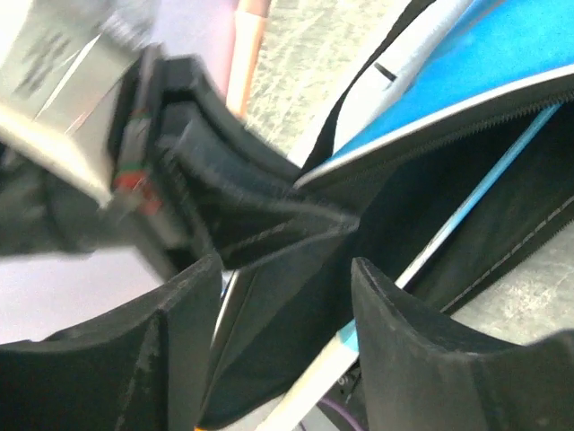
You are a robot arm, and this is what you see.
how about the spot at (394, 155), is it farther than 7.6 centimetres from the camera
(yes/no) yes
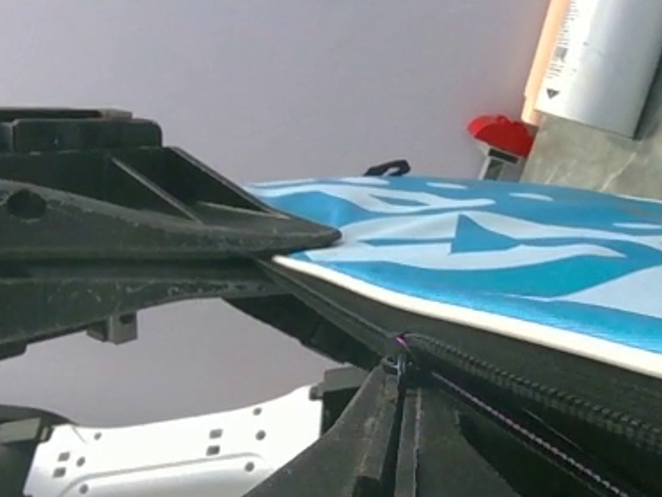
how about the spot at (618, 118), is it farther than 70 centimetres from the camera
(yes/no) no
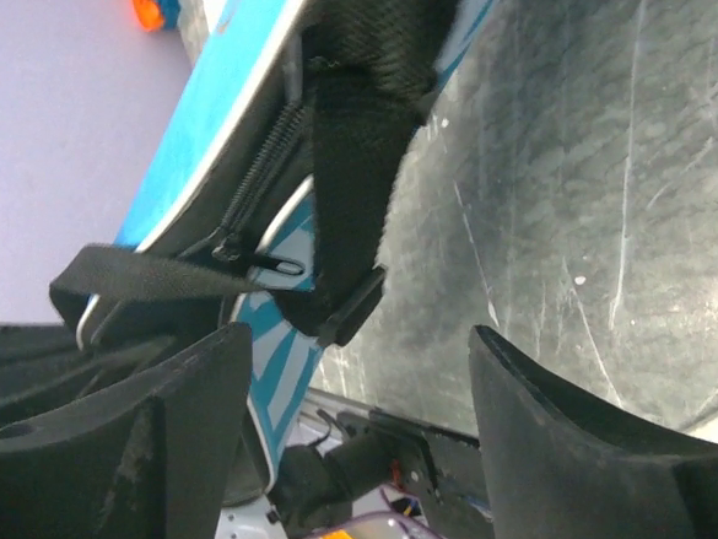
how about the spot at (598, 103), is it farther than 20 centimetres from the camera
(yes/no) yes
